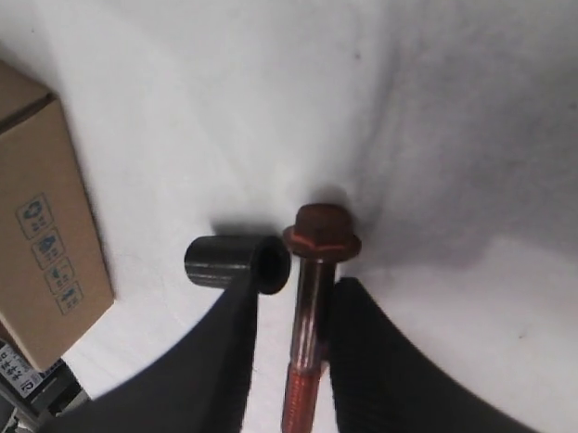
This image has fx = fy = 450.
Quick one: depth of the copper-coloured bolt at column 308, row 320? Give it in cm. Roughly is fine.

12 cm

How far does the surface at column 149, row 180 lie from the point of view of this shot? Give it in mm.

160 mm

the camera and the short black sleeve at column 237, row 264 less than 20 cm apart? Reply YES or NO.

YES

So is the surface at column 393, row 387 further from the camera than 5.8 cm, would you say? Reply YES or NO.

YES

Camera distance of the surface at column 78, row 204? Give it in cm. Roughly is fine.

19 cm

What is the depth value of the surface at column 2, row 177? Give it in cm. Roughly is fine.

15 cm

